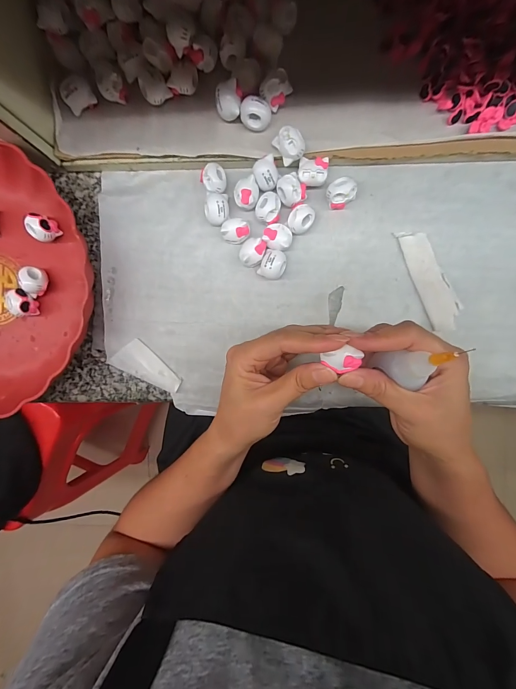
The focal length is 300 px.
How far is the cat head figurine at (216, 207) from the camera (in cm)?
26.6
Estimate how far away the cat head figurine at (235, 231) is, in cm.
26.6
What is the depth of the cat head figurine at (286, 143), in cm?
24.5
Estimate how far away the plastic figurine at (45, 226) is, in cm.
27.8
